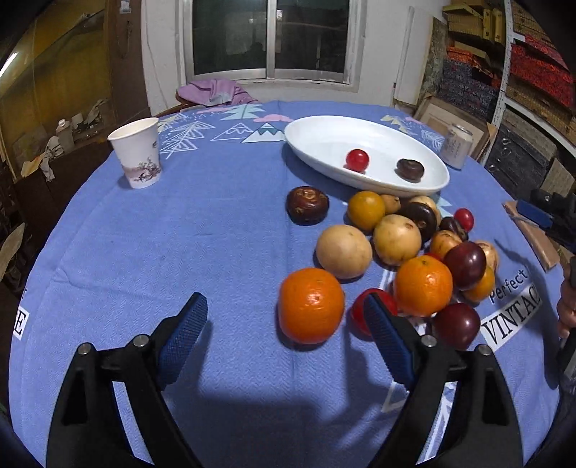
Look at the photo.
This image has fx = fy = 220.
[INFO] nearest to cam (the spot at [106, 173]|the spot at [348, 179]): the spot at [348, 179]
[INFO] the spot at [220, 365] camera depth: 12.0 cm
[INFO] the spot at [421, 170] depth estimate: 25.7 cm
